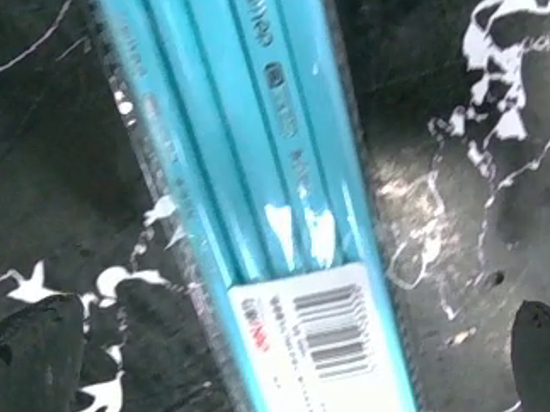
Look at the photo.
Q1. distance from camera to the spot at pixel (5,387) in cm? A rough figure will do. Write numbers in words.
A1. Eleven centimetres.

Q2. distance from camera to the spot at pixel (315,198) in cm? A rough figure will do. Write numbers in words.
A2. Fourteen centimetres.

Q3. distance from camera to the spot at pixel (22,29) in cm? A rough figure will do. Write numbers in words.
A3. Fifteen centimetres.

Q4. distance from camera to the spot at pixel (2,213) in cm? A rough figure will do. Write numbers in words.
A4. Seventeen centimetres.

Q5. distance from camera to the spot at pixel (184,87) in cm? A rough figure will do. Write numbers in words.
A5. Thirteen centimetres.

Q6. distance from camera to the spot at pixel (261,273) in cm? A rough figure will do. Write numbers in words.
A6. Fifteen centimetres.

